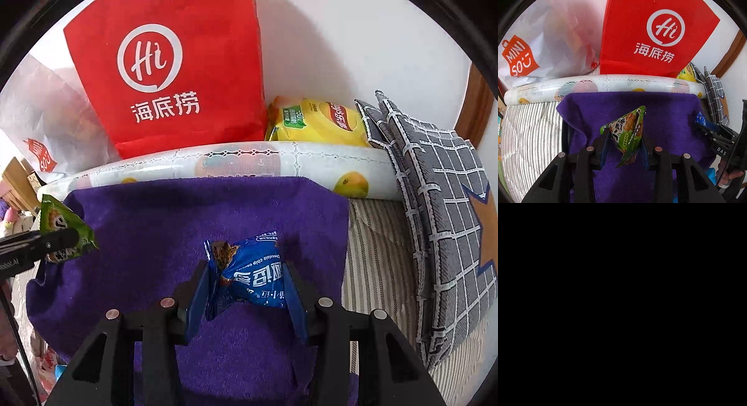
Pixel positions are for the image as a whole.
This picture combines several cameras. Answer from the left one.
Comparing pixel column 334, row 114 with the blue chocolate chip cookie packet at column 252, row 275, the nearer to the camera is the blue chocolate chip cookie packet at column 252, row 275.
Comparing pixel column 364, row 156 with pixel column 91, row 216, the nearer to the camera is pixel column 364, row 156.
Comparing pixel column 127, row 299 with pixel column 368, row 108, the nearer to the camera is pixel column 127, row 299.
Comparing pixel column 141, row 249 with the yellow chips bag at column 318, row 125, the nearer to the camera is pixel column 141, row 249.
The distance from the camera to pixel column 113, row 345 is 4.5 centimetres.
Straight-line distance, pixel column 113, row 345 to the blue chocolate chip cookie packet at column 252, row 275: 8.2 centimetres.
